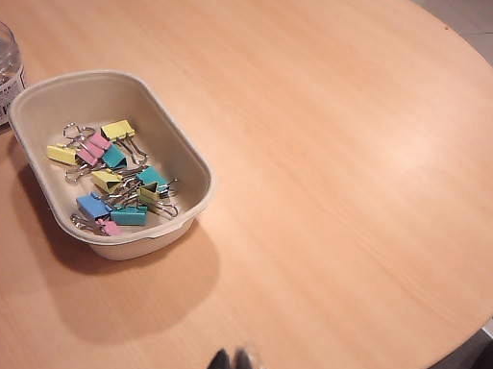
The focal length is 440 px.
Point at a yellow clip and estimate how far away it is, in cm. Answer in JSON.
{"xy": [115, 131], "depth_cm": 39.6}
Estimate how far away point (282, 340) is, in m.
0.305
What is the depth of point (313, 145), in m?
0.451
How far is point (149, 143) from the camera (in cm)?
39.6
